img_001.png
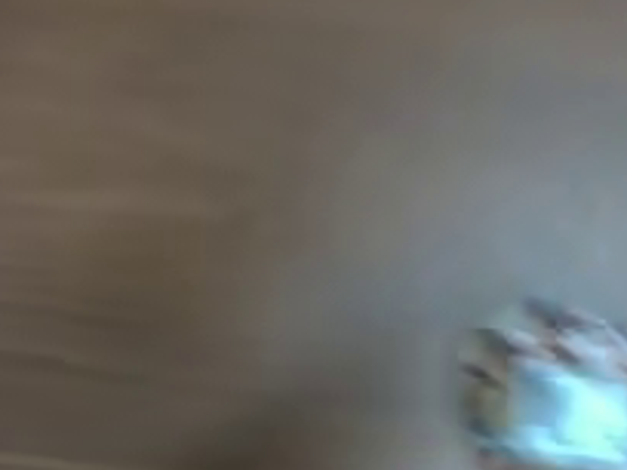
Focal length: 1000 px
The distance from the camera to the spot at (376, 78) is 47.0 centimeters.
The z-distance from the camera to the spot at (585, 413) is 44.0 centimeters.
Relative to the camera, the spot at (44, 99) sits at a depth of 47.6 centimeters.
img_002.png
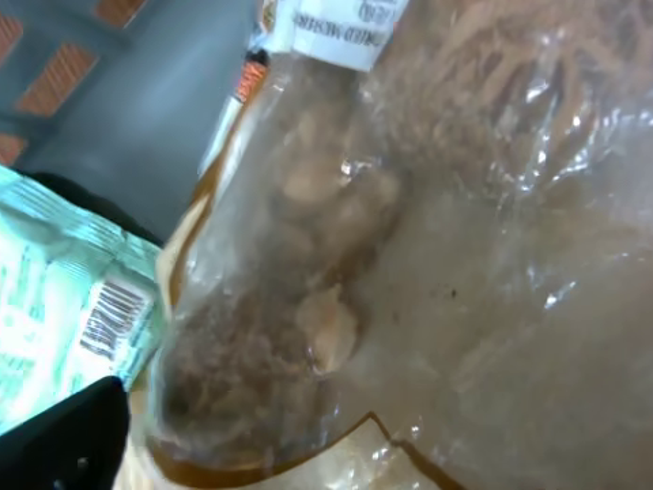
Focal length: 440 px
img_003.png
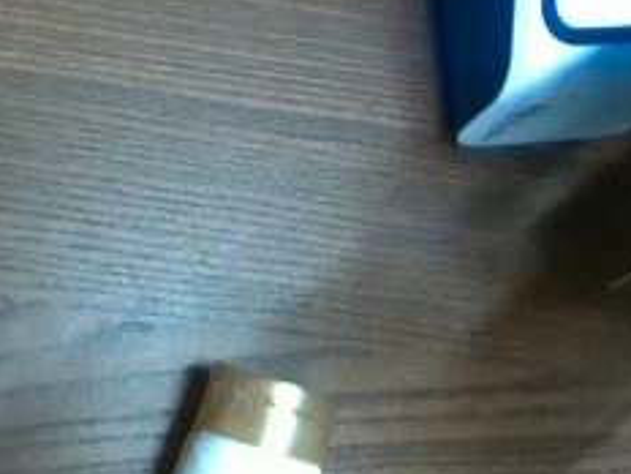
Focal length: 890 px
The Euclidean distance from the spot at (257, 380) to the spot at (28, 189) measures 11.4 centimeters.
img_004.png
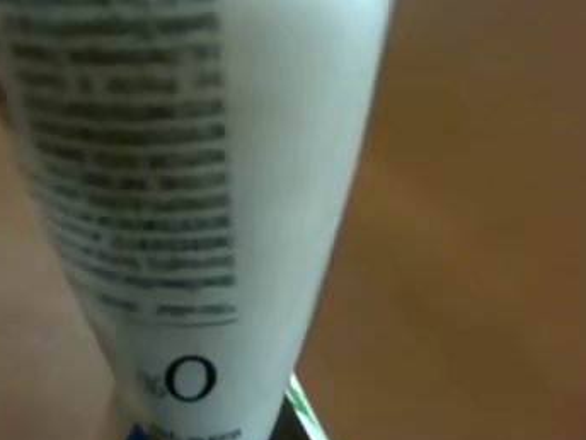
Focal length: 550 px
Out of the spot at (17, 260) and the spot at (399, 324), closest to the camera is the spot at (17, 260).
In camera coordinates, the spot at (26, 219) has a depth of 34.9 centimeters.
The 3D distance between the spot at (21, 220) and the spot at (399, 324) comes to 30.0 centimeters.
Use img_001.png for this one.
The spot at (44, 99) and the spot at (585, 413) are 27.7 centimeters apart.
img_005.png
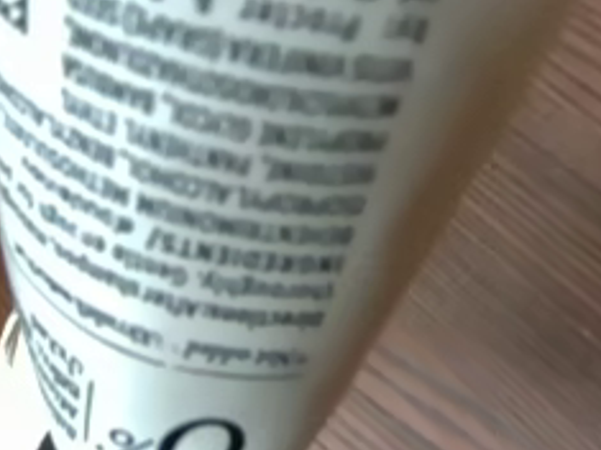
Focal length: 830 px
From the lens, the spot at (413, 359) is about 35.0 centimeters away.
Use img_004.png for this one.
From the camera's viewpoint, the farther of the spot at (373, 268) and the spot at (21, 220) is the spot at (373, 268).
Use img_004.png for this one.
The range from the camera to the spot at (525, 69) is 42.0 centimeters.
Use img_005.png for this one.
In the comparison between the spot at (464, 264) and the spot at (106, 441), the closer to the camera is the spot at (106, 441).
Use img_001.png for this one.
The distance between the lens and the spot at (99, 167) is 47.1 centimeters.
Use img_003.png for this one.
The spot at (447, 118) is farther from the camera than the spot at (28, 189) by 6.8 centimeters.
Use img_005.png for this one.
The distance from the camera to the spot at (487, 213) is 33.4 centimeters.
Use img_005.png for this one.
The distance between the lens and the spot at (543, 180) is 32.3 centimeters.
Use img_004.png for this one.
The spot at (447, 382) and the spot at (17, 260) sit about 34.3 centimeters from each other.
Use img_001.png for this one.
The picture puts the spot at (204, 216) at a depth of 46.6 centimeters.
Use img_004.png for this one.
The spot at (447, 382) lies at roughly 47.0 centimeters from the camera.
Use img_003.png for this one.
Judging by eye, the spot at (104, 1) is 35.2 centimeters from the camera.
